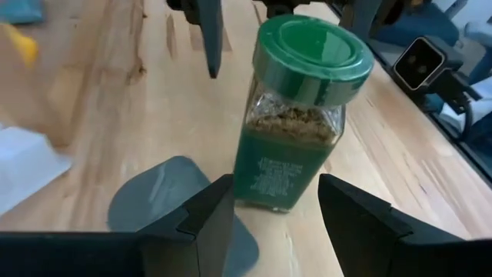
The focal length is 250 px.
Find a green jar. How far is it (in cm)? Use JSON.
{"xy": [313, 61], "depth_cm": 7.2}
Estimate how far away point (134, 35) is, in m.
0.257
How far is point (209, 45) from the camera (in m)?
0.134
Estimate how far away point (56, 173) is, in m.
0.147
